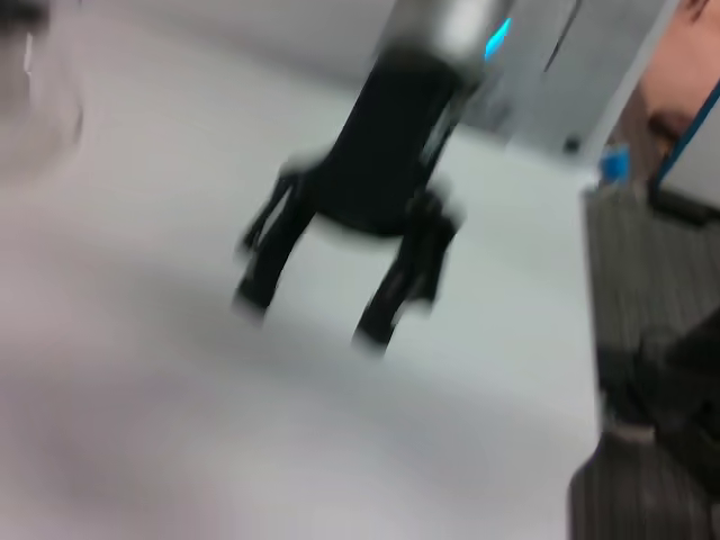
(1) For this image, determine the depth of the surface at (x=651, y=518). Roughly is fine.
Solution: 997 millimeters
(2) For this image, determine the depth of the surface at (x=608, y=97). Roughly is fine.
Solution: 803 millimeters
(3) For this image, determine the depth of the surface at (x=360, y=487). Roughly is fine.
Solution: 380 millimeters
(4) For this image, determine the depth of the surface at (x=120, y=192). Roughly is fine.
Solution: 509 millimeters
(5) For this image, determine the depth of the surface at (x=595, y=63). Roughly is fine.
Solution: 783 millimeters
(6) For this image, determine the depth of the surface at (x=604, y=128). Roughly is fine.
Solution: 827 millimeters
